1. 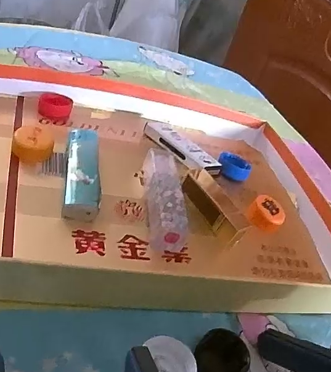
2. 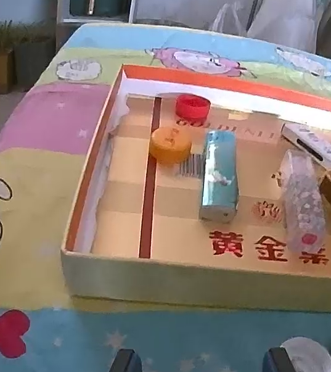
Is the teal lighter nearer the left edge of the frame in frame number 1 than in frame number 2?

yes

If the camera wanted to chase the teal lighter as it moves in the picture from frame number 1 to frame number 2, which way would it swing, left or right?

right

